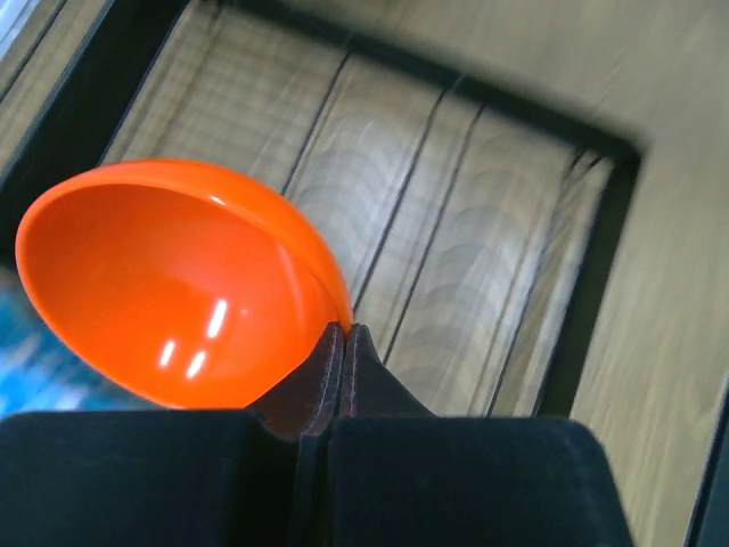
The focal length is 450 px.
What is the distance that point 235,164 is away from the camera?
393 mm

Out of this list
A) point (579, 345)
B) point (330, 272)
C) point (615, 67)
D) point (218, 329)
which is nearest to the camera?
point (330, 272)

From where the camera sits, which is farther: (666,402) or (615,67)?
(615,67)

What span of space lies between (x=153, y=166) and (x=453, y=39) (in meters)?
0.390

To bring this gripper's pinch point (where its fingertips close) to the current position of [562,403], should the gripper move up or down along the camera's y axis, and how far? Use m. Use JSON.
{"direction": "down", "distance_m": 0.078}

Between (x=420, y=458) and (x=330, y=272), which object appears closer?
(x=420, y=458)

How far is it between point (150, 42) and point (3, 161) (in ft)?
0.540

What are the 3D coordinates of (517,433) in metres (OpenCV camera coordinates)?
(0.011, 0.011, 0.033)

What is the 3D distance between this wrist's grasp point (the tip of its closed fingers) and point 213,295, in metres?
0.066

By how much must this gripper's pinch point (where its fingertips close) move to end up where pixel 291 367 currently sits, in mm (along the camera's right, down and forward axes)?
(-24, 16, 27)

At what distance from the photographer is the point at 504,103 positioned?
38.7 centimetres

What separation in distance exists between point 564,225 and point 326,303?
12.38 inches

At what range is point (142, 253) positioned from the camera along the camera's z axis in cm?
16.5

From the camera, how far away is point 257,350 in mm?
181

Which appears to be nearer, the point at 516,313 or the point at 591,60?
the point at 516,313

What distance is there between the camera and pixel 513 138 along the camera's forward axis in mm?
410

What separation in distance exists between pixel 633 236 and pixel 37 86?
558 millimetres

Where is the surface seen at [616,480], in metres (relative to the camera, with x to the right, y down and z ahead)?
(0.206, 0.166, 0.365)

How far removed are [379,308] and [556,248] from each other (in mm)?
166

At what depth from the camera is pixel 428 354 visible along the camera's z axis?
37.3 cm

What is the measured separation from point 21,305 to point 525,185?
422mm

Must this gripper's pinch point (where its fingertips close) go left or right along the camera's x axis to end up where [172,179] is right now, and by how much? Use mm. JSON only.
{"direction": "left", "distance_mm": 45}

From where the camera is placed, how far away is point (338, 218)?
38.9cm

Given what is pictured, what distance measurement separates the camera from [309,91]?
40.7 centimetres

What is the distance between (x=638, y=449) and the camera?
0.369m

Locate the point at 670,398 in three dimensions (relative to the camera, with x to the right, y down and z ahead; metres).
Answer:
(0.259, 0.102, 0.377)

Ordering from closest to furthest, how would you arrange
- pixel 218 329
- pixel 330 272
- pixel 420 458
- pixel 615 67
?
1. pixel 420 458
2. pixel 330 272
3. pixel 218 329
4. pixel 615 67
